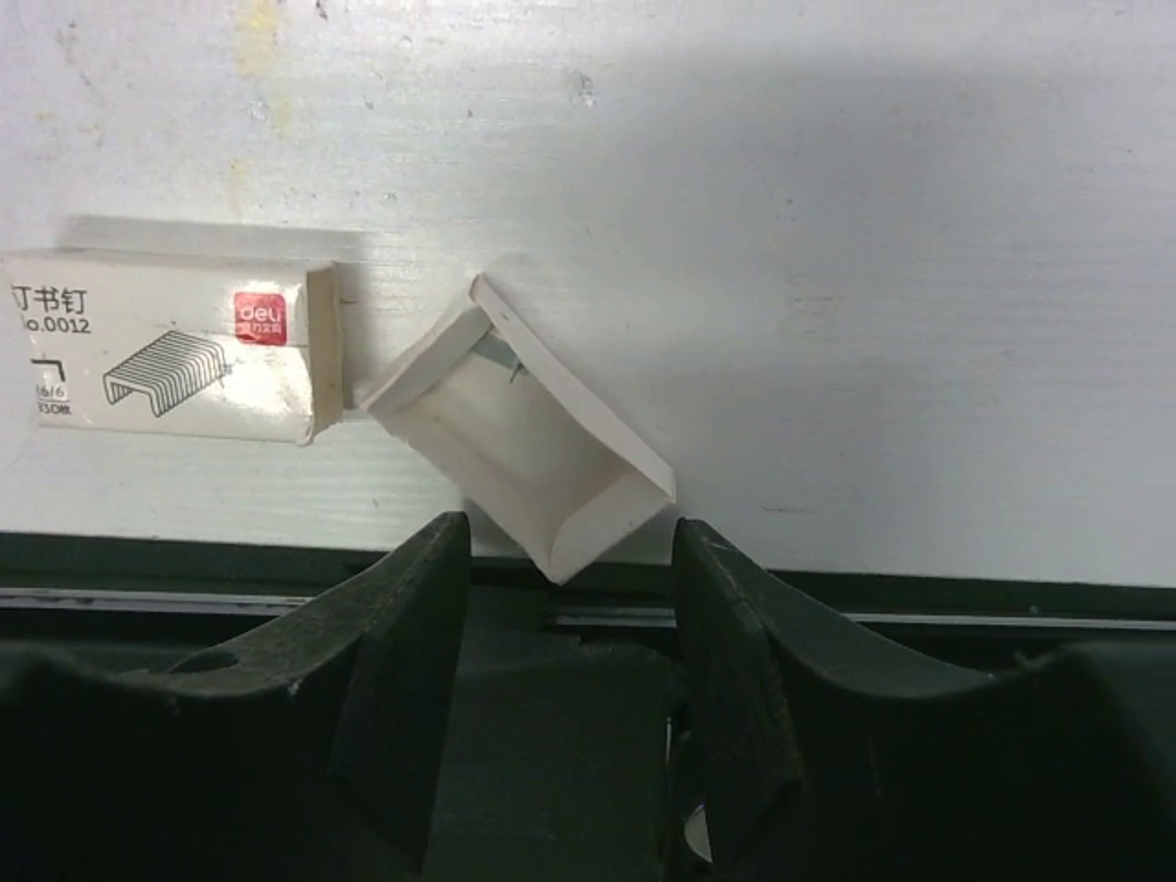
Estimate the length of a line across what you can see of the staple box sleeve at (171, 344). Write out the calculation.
Real size ~ 3.0 cm
Edges: (166, 433), (176, 258)
Apparent size = sqrt((176 - 166)**2 + (433 - 258)**2) = 175 px
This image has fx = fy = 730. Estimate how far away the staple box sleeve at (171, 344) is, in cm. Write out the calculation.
Distance from the camera = focal length * real size / apparent size = 730 * 3.0 / 175 = 12.5 cm
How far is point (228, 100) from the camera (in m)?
0.118
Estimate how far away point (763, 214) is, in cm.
12.2
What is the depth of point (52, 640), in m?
0.179
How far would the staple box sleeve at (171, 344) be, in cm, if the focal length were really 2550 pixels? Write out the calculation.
Distance from the camera = focal length * real size / apparent size = 2550 * 3.0 / 175 = 43.7 cm
